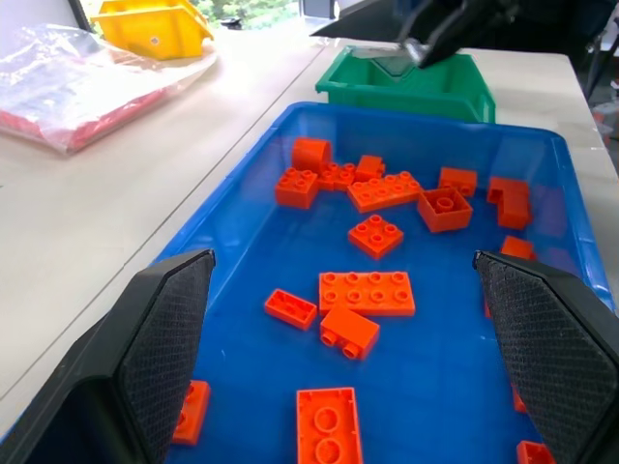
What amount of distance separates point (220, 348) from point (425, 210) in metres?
0.186

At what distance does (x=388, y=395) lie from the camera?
0.208m

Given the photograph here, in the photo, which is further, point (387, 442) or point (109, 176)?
point (109, 176)

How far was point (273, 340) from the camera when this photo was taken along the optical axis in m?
0.236

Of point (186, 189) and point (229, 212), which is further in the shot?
point (186, 189)

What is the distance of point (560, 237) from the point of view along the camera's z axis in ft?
0.776

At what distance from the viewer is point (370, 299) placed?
245 millimetres

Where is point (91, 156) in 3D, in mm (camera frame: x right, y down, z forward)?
(-248, -93, 431)

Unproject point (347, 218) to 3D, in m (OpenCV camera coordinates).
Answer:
(0.033, -0.014, 0.317)

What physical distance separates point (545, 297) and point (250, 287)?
0.215 meters

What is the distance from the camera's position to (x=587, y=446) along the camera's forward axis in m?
0.060

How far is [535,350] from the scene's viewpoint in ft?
0.241

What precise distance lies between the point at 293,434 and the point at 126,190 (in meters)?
0.292

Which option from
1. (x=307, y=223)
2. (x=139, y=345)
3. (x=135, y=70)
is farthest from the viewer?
(x=135, y=70)

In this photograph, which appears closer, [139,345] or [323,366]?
[139,345]

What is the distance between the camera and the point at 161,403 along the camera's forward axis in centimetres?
6.7

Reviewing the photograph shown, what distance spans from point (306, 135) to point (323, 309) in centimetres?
19.3

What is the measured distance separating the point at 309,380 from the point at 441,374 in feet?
0.247

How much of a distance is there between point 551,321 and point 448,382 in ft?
0.530

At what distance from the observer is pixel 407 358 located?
224mm

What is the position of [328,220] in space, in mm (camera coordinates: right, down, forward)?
(17, -13, 316)

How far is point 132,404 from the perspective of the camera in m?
0.059

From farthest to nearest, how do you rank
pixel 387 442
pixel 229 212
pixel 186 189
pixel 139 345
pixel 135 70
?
pixel 135 70 → pixel 186 189 → pixel 229 212 → pixel 387 442 → pixel 139 345
